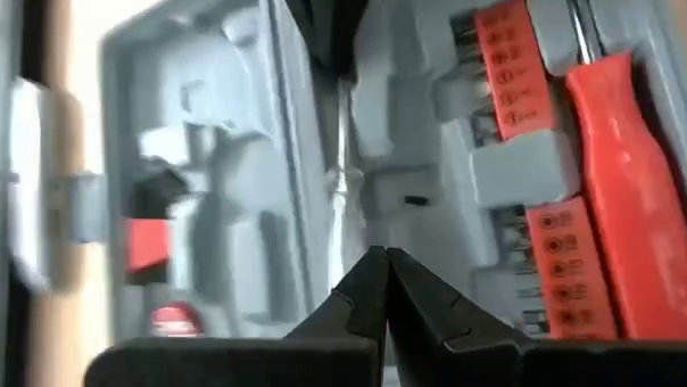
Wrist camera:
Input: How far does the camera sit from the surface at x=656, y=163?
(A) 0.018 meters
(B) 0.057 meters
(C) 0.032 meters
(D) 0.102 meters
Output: D
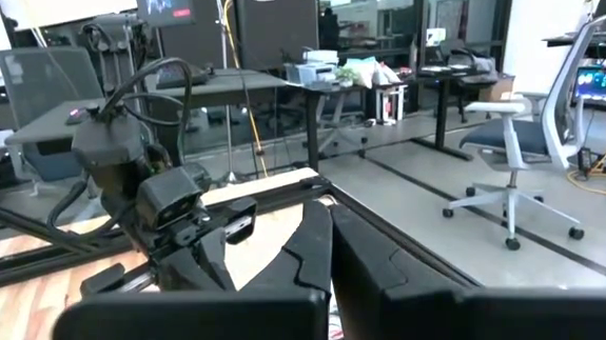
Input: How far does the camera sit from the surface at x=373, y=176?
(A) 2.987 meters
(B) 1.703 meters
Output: A
